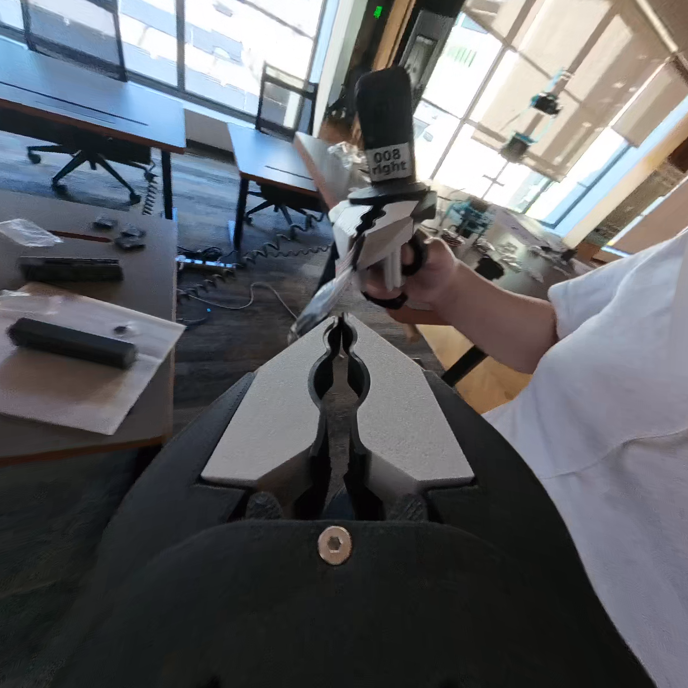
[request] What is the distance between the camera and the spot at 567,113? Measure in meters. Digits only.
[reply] 4.20
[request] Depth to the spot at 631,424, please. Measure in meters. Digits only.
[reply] 0.19
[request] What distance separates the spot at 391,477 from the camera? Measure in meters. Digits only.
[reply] 0.07
